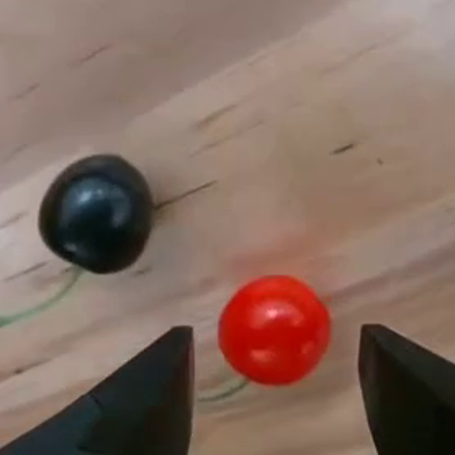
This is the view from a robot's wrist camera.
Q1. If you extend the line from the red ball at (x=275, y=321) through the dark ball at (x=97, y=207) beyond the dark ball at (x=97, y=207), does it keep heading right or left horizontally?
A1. left

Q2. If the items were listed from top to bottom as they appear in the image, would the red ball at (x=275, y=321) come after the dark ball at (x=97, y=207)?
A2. yes

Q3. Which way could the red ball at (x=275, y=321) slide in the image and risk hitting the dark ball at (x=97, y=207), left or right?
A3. left

